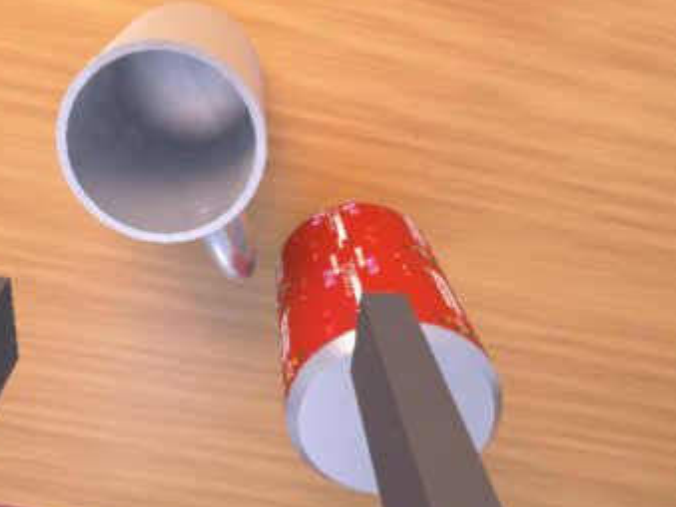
Q: Which is nearer to the camera, would you say: the can @ (326, 324) or the spot at pixel (238, 504)? Format: JSON
A: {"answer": "can @ (326, 324)"}
Q: camera to the mug @ (170, 132) distance pls
Use mm. Format: JSON
A: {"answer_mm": 294}
Q: What is the distance between the camera and the spot at pixel (575, 382) in mm? Format: JSON
A: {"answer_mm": 384}
